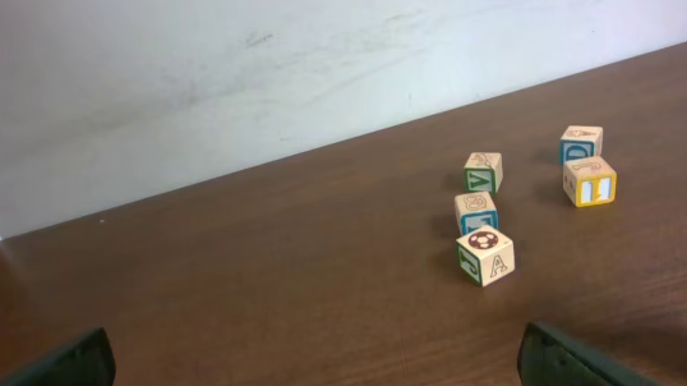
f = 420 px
Which one is more in the foreground, the spot at x=218, y=106 or the spot at x=437, y=257? spot at x=437, y=257
What depth would a depth sensor at the camera report for the spot at x=216, y=118? (in m) 0.597
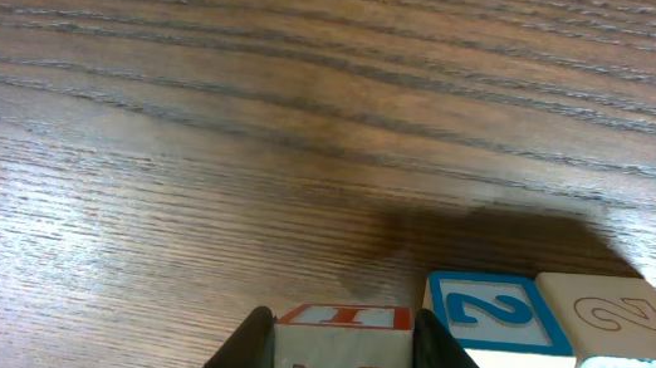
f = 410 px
Which one is more in the foreground, the spot at x=272, y=226 or the spot at x=293, y=362? spot at x=293, y=362
What depth would a depth sensor at the camera report for the spot at x=553, y=87? (in m) 0.093
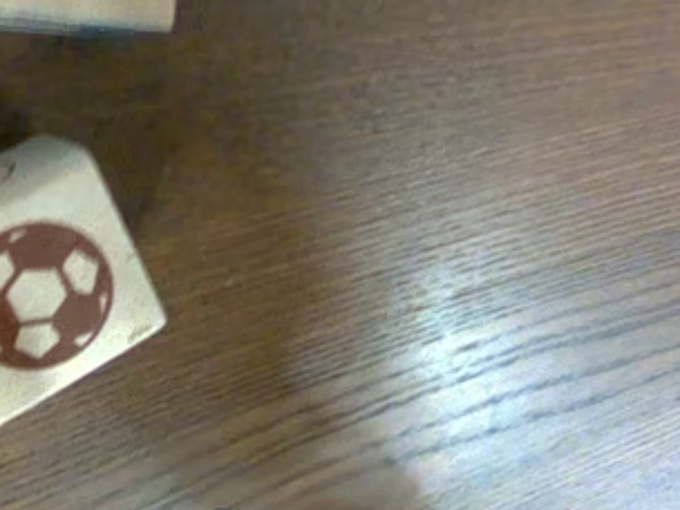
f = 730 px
Which one is more in the foreground, the spot at x=466, y=256 or the spot at x=233, y=101? spot at x=233, y=101
What depth would a depth sensor at the camera report for the spot at x=121, y=291? (in m) 0.103
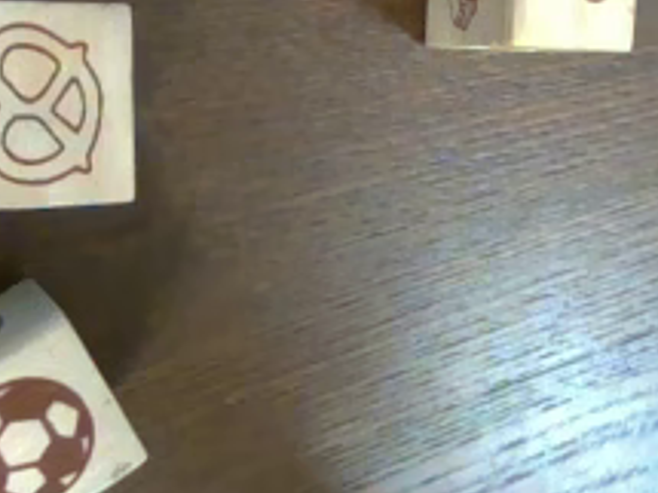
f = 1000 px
Which one is more in the foreground, the spot at x=316, y=19 or the spot at x=549, y=310? spot at x=316, y=19
What depth would a depth sensor at the camera report for the spot at x=29, y=145? (in m) 0.145
